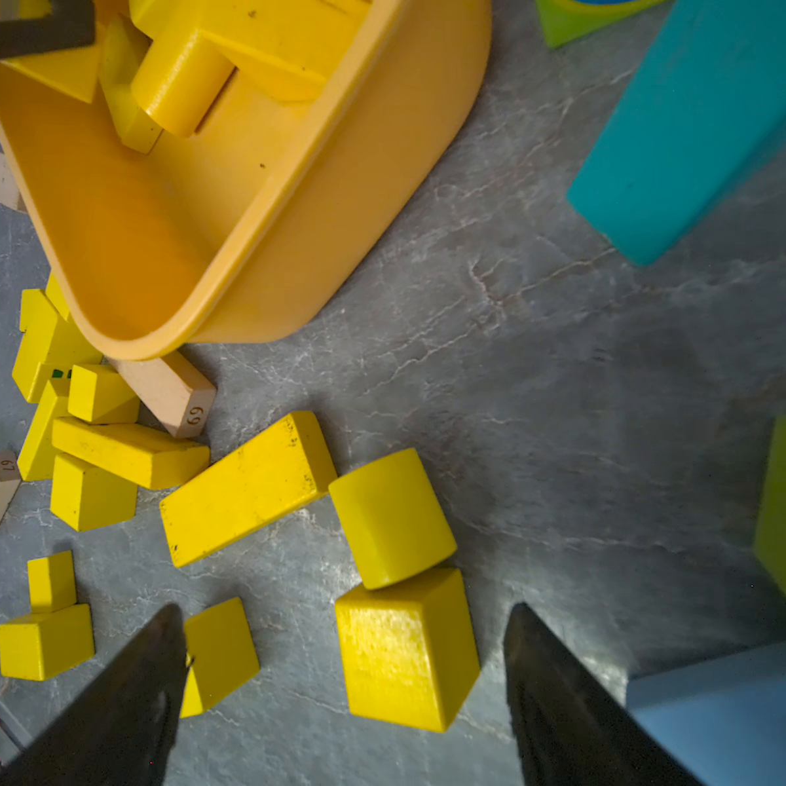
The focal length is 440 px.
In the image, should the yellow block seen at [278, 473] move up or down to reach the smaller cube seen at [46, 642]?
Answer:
Down
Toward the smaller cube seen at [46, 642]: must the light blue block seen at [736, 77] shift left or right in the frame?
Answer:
Left
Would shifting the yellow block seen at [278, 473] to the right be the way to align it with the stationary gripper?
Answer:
Yes
